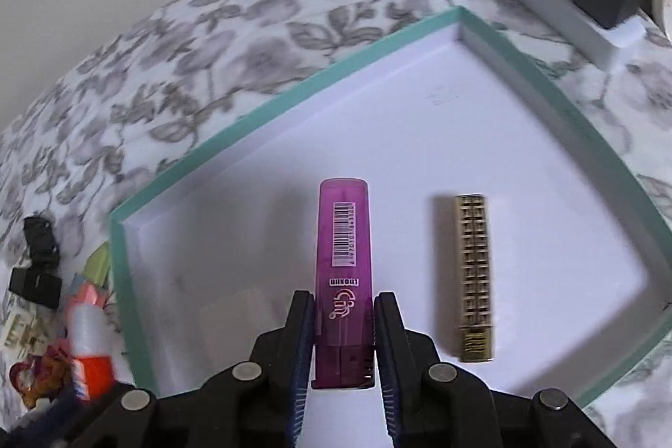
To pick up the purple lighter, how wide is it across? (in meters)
0.018 m.

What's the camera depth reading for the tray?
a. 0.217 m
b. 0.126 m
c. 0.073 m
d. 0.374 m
a. 0.217 m

